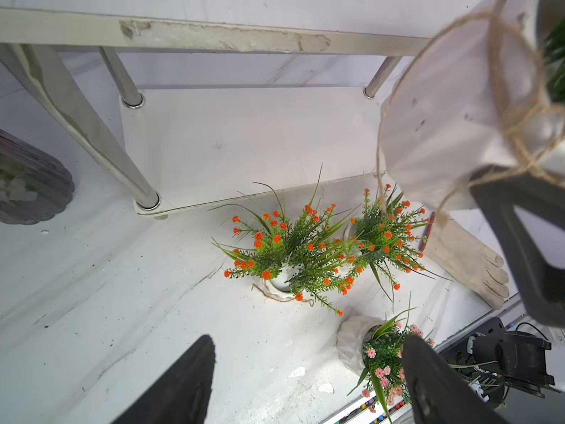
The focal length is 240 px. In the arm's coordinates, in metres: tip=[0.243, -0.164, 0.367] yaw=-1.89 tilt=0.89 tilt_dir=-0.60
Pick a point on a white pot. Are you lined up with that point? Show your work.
White pot: at (356, 326)
Going straight down, the gripper lands at: (245, 322)
Error right in the image ≈ 0.176 m
Error up in the image ≈ -0.007 m
Image right, in the arm's axes = (cos(yaw), sin(yaw)) = (cos(-1.89), sin(-1.89)) = (-0.314, -0.949)
Image up, in the arm's axes = (-sin(yaw), cos(yaw)) = (0.949, -0.314)
Move = error right × image right + error up × image up = 0.176 × (-0.314, -0.949) + (-0.007) × (0.949, -0.314) = (-0.062, -0.165) m
Target = tip + move = (0.243, -0.164) + (-0.062, -0.165) = (0.181, -0.329) m
Length of the move = √((-0.062)² + (-0.165)²) = 0.176 m
Lined up (within 0.02 m)? 0.176 ≥ 0.02, so no
